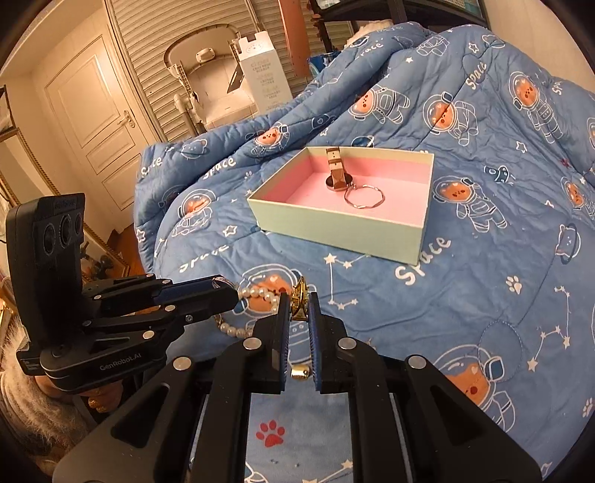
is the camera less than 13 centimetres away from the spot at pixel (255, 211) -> no
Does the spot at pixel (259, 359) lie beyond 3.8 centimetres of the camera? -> yes
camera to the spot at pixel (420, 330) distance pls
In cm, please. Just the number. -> 15.3
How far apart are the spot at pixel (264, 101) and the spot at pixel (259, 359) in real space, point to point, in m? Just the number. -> 0.711
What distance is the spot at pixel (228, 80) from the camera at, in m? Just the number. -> 1.147
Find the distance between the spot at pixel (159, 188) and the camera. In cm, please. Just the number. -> 38.5
